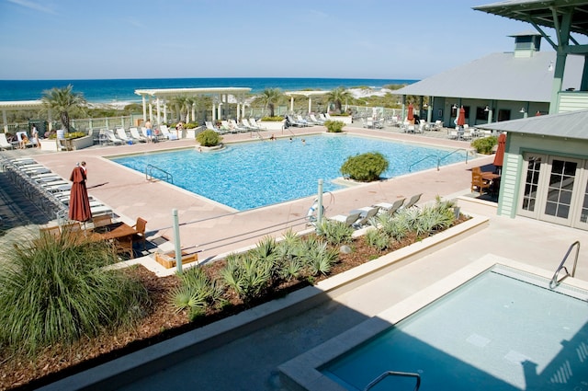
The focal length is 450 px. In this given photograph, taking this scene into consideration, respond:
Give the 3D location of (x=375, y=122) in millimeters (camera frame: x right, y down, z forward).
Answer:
(5699, -5087, 31703)

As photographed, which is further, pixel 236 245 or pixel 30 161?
pixel 30 161

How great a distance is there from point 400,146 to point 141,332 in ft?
71.2

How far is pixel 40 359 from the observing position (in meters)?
4.89

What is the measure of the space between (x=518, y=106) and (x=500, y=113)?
4.17 ft

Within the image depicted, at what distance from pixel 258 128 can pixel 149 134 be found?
25.1 feet

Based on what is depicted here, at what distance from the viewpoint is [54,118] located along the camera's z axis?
24203 mm

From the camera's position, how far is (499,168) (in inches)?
569

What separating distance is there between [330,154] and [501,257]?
14.7m

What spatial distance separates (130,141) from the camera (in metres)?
23.7

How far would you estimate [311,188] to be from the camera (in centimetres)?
1616

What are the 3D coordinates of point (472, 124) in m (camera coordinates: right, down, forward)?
(12.04, -4.77, 30.47)

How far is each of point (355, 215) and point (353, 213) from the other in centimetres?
35

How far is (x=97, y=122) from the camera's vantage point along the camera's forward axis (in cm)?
2553

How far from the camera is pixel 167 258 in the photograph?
7590mm

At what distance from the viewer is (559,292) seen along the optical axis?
293 inches

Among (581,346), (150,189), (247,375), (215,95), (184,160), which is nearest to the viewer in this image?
(247,375)

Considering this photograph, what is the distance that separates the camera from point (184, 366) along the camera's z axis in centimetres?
520

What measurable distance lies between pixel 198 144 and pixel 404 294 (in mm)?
18114

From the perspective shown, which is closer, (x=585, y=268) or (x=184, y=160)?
(x=585, y=268)

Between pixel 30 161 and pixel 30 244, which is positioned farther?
pixel 30 161

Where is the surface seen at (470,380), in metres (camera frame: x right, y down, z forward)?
(2.09, 2.18, 5.34)

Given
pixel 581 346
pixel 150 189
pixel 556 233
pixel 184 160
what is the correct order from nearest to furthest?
pixel 581 346 < pixel 556 233 < pixel 150 189 < pixel 184 160
